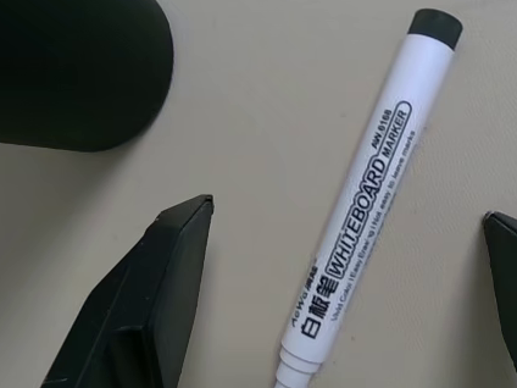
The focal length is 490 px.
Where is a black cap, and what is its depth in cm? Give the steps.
Position in the image: (434, 23)
Opposite edges: (414, 18), (460, 35)
Size in pixels = √((460 - 414)² + (35 - 18)²) = 49 px
Physical size ≈ 1.3 cm
Distance = focal length · physical size / size in pixels = 490 · 1.3 / 49 = 13.0 cm
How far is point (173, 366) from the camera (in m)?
0.091
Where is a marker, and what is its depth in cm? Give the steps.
Position in the image: (416, 77)
Opposite edges: (336, 203), (382, 222)
Size in pixels = √((382 - 336)² + (222 - 203)²) = 50 px
Physical size ≈ 1.4 cm
Distance = focal length · physical size / size in pixels = 490 · 1.4 / 50 = 13.7 cm
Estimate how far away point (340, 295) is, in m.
0.136
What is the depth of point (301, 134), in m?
0.146
